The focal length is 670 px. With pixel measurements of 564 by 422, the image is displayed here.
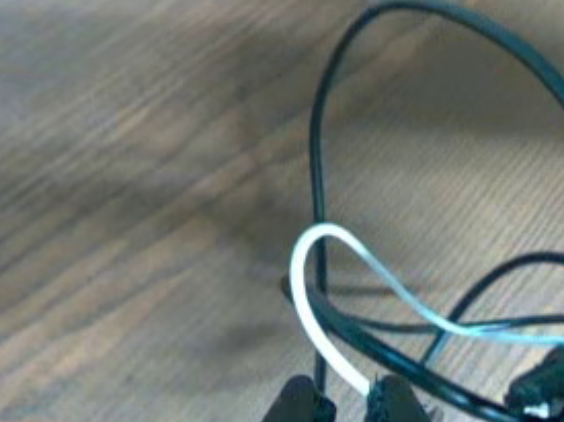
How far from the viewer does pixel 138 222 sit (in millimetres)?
346

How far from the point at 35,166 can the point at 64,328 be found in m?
0.084

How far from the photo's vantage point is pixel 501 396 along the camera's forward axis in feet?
1.133

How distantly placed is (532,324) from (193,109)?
0.730ft

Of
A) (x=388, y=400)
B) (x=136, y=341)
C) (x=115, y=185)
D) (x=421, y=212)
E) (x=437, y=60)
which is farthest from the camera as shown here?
(x=437, y=60)

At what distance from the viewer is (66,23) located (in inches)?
14.90

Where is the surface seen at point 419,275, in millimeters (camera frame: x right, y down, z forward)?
(76, 35, 362)

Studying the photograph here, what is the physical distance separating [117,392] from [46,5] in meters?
0.215

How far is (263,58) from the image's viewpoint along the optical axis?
1.286 feet

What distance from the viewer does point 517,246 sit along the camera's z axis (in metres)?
0.378

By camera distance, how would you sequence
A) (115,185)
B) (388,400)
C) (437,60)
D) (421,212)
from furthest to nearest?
(437,60)
(421,212)
(115,185)
(388,400)

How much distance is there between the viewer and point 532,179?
1.296ft

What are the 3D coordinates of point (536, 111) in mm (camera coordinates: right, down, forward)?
(164, -64, 413)

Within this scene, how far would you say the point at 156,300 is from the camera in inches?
13.16

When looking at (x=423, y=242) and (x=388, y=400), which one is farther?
(x=423, y=242)

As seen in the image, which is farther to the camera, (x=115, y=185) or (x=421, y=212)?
(x=421, y=212)

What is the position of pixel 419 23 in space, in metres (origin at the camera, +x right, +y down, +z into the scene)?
(0.090, -0.122, 0.422)

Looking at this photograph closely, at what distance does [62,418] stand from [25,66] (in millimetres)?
182

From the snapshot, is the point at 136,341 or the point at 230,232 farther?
the point at 230,232

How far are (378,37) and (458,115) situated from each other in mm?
70

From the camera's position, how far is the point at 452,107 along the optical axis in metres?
0.403

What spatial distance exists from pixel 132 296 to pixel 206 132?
0.317 feet

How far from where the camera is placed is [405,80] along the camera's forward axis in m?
0.404
